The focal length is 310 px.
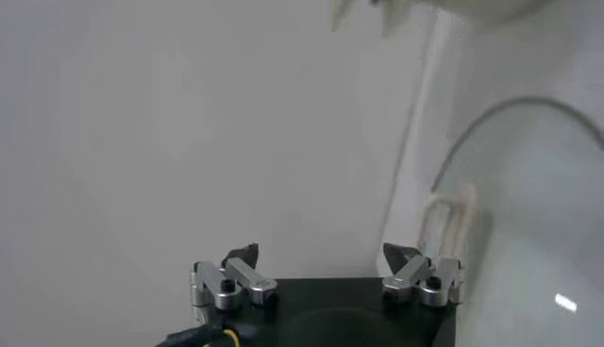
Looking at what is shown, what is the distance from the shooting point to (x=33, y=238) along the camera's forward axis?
2.242ft

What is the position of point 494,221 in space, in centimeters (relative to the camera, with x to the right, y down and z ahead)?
(17.5, 4.1, 28.5)

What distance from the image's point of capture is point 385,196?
0.641m

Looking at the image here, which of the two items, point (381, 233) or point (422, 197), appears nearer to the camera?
point (422, 197)

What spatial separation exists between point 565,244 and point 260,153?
20.48 inches

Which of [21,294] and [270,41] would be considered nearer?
[270,41]

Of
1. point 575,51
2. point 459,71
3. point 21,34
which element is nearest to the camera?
point 575,51

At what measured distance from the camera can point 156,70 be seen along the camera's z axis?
61.9cm

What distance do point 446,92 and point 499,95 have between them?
14.7cm

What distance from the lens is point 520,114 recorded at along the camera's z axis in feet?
0.920

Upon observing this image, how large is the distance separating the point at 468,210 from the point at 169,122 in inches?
22.64

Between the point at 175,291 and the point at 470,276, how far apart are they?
2.034 ft

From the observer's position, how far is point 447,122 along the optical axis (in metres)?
0.439

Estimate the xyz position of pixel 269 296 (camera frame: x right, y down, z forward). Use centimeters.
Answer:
(-1.8, 6.0, 15.5)

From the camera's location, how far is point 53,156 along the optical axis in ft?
2.141

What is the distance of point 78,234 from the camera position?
2.227 feet

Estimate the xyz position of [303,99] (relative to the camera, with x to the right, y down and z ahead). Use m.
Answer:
(-0.003, -0.155, 0.626)

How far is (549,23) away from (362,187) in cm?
41.5

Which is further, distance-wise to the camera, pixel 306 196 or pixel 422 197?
pixel 306 196

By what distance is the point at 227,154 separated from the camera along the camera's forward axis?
0.645 metres

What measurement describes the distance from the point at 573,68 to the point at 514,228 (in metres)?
0.131

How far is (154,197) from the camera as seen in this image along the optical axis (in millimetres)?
664

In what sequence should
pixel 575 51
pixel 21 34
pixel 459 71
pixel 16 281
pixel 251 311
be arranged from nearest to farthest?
1. pixel 251 311
2. pixel 575 51
3. pixel 459 71
4. pixel 21 34
5. pixel 16 281
